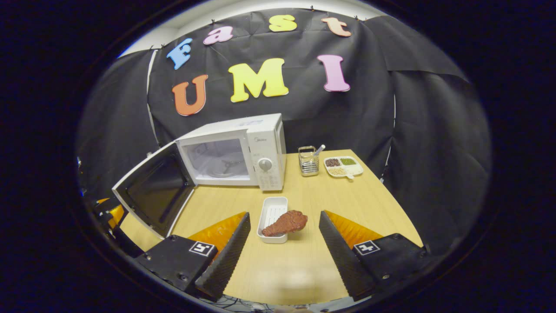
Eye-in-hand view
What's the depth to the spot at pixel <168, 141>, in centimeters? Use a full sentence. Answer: From the viewpoint of this photo, the spot at pixel <168, 141> is 84.7 centimeters away.
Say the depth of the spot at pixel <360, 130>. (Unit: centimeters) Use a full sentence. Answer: Looking through the camera, the spot at pixel <360, 130> is about 77.8 centimeters away.
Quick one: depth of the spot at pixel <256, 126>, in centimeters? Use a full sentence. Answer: The spot at pixel <256, 126> sits 41.4 centimeters from the camera.
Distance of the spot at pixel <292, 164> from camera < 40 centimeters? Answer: nope
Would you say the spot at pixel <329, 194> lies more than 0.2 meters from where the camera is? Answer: yep
